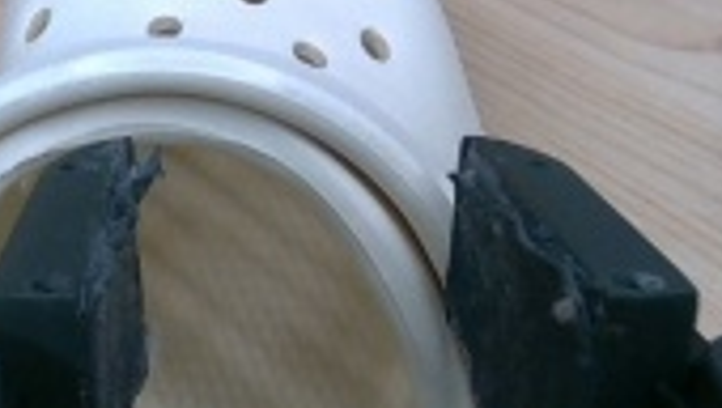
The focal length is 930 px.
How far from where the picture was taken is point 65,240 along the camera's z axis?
0.078m

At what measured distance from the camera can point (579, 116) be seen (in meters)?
0.235

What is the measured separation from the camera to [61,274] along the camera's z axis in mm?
74

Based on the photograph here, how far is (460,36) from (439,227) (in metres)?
0.151

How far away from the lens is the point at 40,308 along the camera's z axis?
0.070m

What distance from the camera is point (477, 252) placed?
0.095 m

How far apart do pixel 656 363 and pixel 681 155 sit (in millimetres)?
165

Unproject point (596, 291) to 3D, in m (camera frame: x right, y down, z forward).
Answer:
(0.018, 0.007, 0.074)

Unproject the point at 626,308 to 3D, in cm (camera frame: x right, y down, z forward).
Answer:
(2.0, 0.8, 7.4)

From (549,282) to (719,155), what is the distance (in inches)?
6.57

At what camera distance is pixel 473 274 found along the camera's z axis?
0.096 m

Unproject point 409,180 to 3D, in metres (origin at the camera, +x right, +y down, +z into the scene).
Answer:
(0.005, -0.003, 0.104)

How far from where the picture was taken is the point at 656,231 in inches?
8.64

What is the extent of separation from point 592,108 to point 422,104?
0.104 metres

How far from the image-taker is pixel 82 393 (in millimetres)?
72

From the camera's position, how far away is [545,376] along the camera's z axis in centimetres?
8.1
